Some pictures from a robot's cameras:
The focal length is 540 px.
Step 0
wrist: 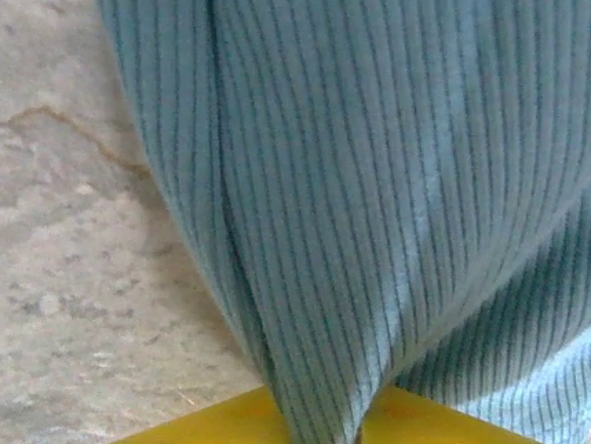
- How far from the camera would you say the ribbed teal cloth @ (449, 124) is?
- 6.3 centimetres
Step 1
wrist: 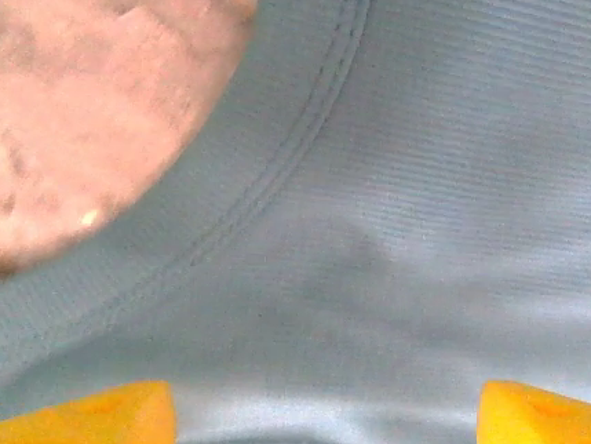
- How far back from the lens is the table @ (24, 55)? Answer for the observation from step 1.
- 10.3 centimetres
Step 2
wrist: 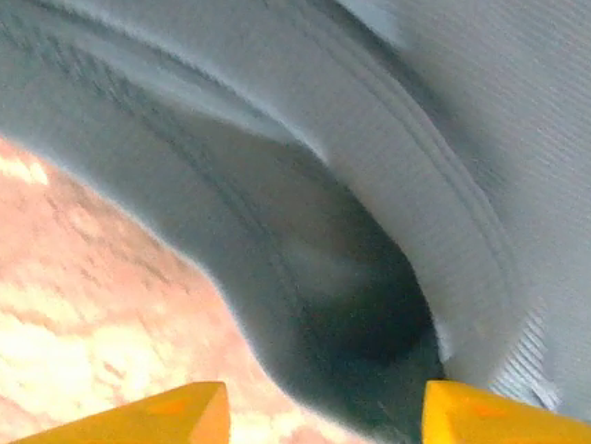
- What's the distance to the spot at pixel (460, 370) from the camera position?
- 11.1 centimetres
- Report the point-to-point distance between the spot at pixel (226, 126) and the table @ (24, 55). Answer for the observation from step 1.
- 4.0 centimetres
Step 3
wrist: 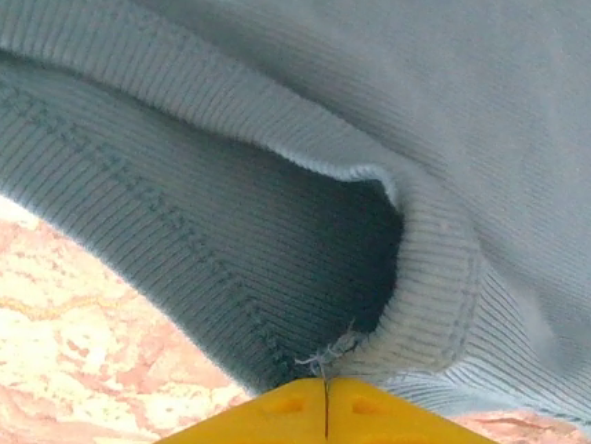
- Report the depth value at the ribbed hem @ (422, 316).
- 10.3 centimetres
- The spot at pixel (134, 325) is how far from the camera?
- 14.5 centimetres
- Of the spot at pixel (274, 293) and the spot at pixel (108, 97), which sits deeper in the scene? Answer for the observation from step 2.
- the spot at pixel (274, 293)
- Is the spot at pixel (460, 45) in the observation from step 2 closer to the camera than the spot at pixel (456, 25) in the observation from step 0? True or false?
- false
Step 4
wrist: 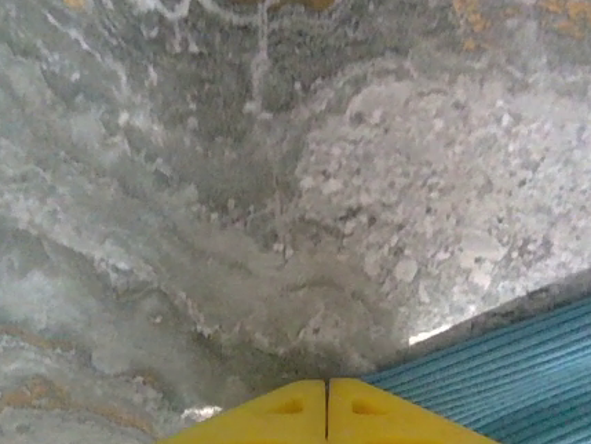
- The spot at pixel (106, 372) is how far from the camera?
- 9.2 centimetres
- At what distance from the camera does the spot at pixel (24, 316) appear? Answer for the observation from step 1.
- 12.8 centimetres
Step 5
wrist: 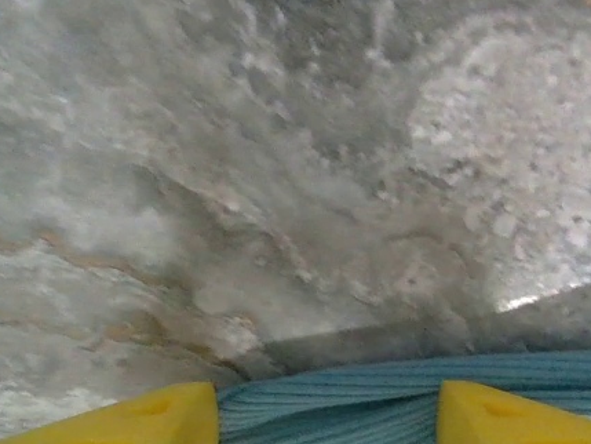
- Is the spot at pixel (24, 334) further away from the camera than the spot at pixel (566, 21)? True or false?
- true
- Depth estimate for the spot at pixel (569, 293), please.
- 9.3 centimetres
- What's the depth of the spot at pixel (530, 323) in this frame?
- 9.5 centimetres
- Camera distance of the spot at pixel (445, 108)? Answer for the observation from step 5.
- 8.1 centimetres
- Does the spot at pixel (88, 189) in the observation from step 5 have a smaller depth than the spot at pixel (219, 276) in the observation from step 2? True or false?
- true
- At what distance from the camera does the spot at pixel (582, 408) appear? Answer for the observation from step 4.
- 9.3 centimetres
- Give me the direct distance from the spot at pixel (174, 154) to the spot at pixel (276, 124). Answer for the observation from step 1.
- 2.2 centimetres
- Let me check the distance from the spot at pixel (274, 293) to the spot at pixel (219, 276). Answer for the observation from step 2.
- 1.2 centimetres
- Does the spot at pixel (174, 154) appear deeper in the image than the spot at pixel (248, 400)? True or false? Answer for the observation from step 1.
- false
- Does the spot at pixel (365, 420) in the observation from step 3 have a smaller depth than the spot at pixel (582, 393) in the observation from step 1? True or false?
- true
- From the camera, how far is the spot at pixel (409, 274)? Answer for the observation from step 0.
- 7.0 centimetres
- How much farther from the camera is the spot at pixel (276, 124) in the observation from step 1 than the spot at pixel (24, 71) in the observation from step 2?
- 2.3 centimetres
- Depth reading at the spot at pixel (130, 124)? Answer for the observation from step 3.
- 11.1 centimetres
